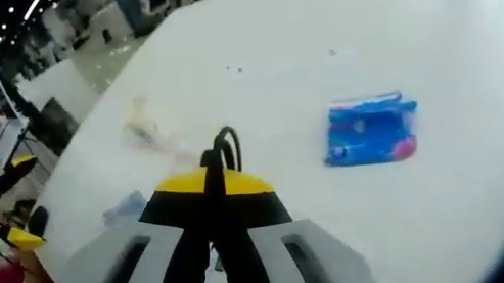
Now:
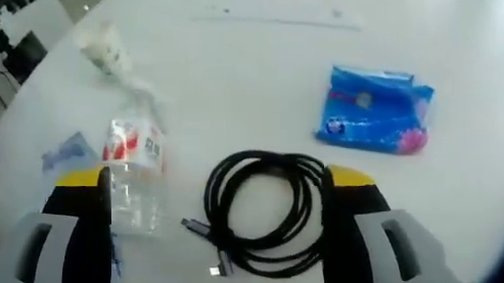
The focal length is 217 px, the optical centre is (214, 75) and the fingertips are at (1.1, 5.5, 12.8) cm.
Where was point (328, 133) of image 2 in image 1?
[334, 158]
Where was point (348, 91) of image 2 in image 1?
[345, 122]
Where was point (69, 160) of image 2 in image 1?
[130, 214]
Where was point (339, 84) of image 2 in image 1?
[337, 119]
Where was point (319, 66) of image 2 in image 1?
[321, 105]
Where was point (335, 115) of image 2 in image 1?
[338, 143]
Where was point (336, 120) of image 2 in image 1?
[339, 146]
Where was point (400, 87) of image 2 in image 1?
[387, 109]
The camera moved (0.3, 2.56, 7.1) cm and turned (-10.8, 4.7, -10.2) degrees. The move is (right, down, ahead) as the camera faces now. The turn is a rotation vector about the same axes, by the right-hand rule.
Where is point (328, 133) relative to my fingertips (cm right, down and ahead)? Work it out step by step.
Same point in image 1: (334, 158)
Lens distortion: too large to triangulate
Depth by eye ≈ 18.2 cm
Right of the camera ≈ 11.0 cm
Down from the camera ≈ 5.5 cm
From the fingertips = (right, down, depth) − fingertips = (11.0, 5.5, 18.2) − (1.1, 5.5, 12.8) = (9.9, 0.0, 5.4) cm
Would the fingertips close on that exact spot? no
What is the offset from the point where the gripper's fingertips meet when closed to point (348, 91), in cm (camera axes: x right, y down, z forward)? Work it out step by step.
Same point in image 1: (345, 122)
Lens distortion: large, but it has little effect on this depth
With the camera's turn undone = (345, 122) rotated by (10.8, -4.7, 10.2) degrees = (312, 99)
Disparity in x = 312 − 348 = -36 px
Pixels from centre = 312 − 214 = 98 px
Depth = (focal length × move right − pixels from centre × move ahead) ÷ disparity = (217 × 0.3 − 98 × 7.1) ÷ (-36) = (65.1 − 695.8) ÷ (-36) = -630.7 ÷ (-36) = 17.5 cm
Right of the camera ≈ 12.5 cm
Down from the camera ≈ 1.5 cm
From the fingertips = (right, down, depth) − fingertips = (12.5, 1.5, 17.5) − (1.1, 5.5, 12.8) = (11.4, -4.0, 4.7) cm
Would the fingertips close on that exact spot? no
